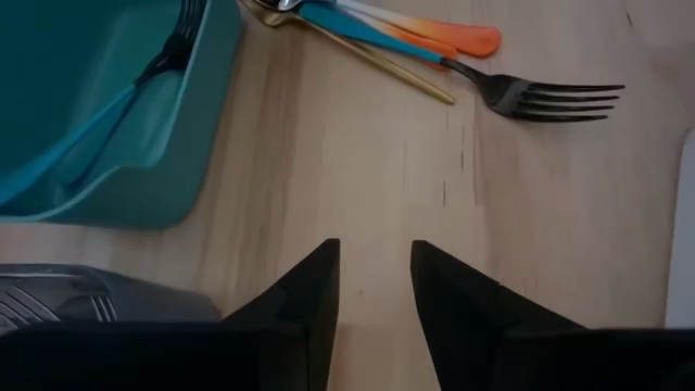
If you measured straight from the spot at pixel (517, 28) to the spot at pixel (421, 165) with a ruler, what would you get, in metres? 0.108
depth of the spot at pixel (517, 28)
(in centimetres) 21.7
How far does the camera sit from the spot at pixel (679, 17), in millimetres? 199
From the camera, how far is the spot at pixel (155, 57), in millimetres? 262
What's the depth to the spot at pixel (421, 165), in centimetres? 20.4
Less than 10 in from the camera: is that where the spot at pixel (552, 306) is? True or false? True.
